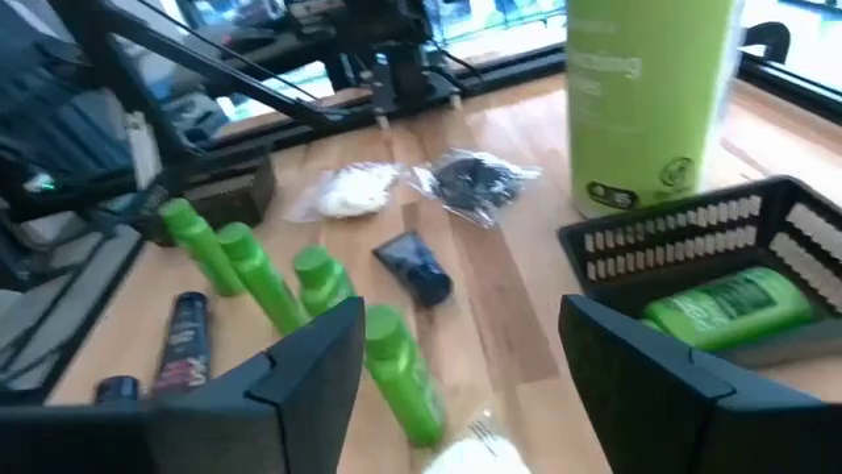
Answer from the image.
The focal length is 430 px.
How far ahead along the tool axis is the cap located at (387, 333) from the TCP?
A: 0.127 meters
B: 0.072 meters
=> B
Looking at this photo, what's the depth of the green bottle located at (396, 364)?
A: 0.204 meters
B: 0.103 meters
C: 0.403 meters
D: 0.052 meters
=> A
Follow the gripper's pointing line: does it get within 0.05 meters of the green bottle located at (396, 364)?
A: Yes
B: No
=> B
